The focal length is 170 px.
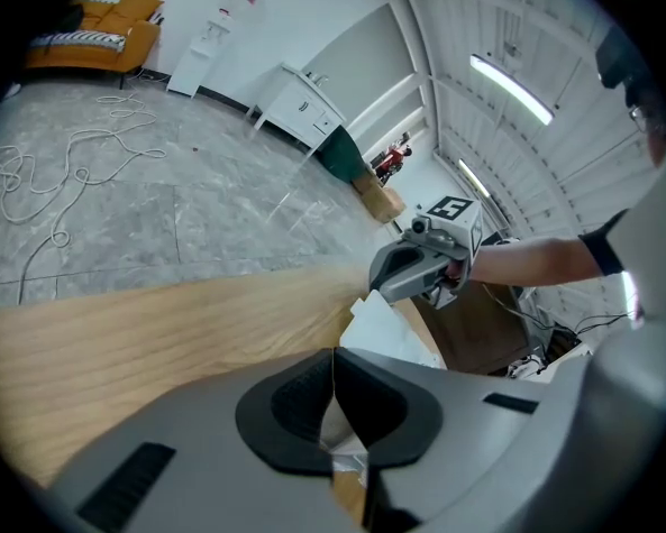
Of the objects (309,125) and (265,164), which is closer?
(265,164)

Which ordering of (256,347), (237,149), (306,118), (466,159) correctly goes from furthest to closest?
(466,159)
(306,118)
(237,149)
(256,347)

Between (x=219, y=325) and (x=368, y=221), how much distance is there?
2.874 metres

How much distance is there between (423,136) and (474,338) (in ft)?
17.580

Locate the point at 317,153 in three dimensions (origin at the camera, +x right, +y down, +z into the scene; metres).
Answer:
(-0.286, -2.082, 2.774)

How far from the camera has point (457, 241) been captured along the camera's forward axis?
0.633ft

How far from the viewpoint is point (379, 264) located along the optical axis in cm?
21.8

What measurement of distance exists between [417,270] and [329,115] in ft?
8.361

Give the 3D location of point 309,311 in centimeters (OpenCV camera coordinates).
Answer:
(-2.4, 4.5, 16.6)

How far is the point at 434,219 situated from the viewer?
0.215 m

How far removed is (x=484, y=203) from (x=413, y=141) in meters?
2.658

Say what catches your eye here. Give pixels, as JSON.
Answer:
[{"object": "lid", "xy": [385, 329]}]

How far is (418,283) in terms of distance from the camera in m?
0.185

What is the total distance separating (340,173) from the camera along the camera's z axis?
2847 mm

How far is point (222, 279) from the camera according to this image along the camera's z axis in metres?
0.120

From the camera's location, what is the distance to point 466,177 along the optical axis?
3954 mm

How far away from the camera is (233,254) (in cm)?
62.9

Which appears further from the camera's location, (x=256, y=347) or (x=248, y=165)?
(x=248, y=165)
